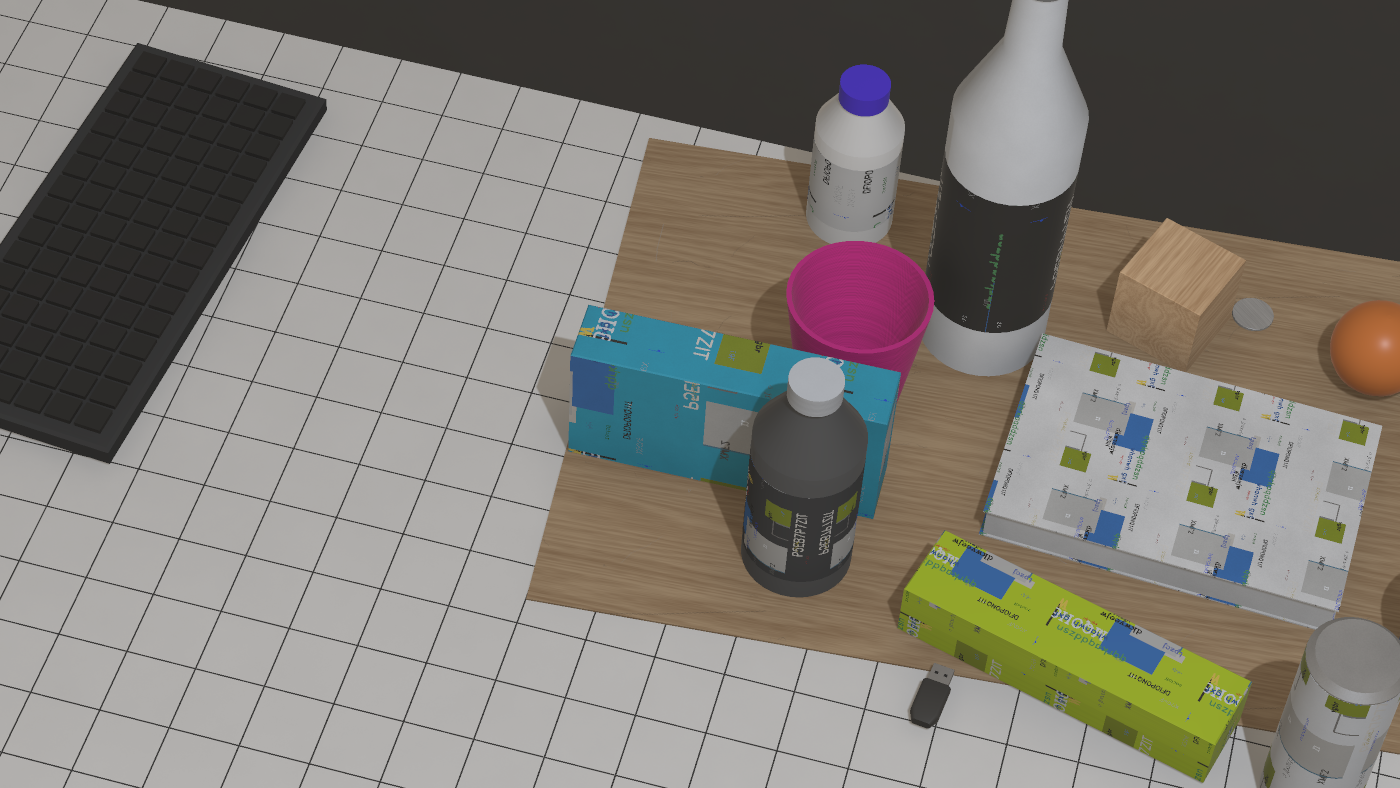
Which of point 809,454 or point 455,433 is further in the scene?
point 455,433

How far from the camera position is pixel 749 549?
5.683 ft

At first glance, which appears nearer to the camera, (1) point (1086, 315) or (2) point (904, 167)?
(1) point (1086, 315)

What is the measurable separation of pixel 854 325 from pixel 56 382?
463 millimetres

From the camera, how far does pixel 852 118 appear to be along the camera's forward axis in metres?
1.83

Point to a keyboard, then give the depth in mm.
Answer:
(135,241), 1860 mm

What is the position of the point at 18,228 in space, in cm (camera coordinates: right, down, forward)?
(-40.8, -9.9, 186.6)

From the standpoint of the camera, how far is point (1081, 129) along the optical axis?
5.615 feet

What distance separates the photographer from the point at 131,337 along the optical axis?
1814mm

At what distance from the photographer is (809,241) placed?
75.03 inches

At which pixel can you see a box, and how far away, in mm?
(1073, 655), 1675 mm

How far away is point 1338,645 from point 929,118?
2.880 feet

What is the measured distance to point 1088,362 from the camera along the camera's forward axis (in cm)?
182.6

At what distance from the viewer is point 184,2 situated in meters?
2.49

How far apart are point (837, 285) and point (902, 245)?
113mm

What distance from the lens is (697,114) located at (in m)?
2.43

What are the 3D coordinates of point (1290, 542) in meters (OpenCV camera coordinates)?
(0.332, 0.083, 1.751)

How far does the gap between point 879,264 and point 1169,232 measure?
18.5 centimetres

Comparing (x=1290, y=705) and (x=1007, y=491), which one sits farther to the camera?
(x=1007, y=491)
